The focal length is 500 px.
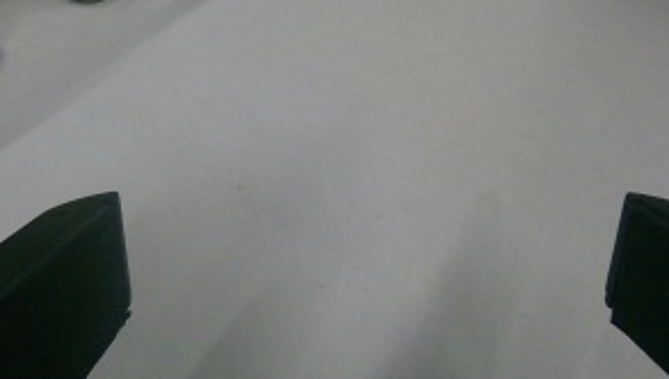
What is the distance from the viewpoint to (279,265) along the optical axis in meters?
0.139

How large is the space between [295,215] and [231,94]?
0.177 ft

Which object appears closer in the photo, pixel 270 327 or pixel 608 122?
pixel 270 327

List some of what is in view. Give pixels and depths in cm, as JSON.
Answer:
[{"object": "table", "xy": [387, 108], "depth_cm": 18.1}]

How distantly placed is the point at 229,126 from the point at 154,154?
2.6 cm

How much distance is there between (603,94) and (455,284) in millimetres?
117

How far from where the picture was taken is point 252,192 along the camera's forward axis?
0.152 metres

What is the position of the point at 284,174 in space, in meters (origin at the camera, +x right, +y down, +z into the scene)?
(-0.016, -0.005, 0.158)

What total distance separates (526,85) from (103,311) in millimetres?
177

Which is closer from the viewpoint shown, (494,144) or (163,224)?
(163,224)

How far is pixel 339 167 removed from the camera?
0.532 feet

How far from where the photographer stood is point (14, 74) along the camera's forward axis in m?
0.165

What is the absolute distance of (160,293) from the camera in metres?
0.130

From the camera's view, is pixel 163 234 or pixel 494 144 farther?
pixel 494 144

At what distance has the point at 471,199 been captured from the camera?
0.534 ft

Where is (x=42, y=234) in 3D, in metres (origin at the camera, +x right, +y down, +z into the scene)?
(-0.043, 0.007, 0.072)

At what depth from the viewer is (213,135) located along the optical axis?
0.163 meters

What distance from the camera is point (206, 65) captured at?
18.1cm
